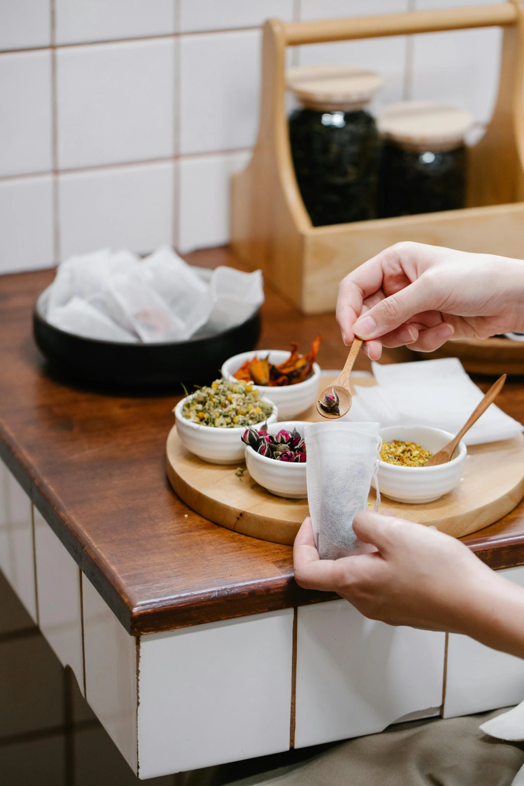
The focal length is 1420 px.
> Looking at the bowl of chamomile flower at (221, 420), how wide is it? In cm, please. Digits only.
7
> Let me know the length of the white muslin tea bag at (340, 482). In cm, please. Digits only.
9
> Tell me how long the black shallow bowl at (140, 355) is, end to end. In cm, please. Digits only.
18
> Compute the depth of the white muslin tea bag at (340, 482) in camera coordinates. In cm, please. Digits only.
97
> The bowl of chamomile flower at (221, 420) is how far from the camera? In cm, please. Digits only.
106
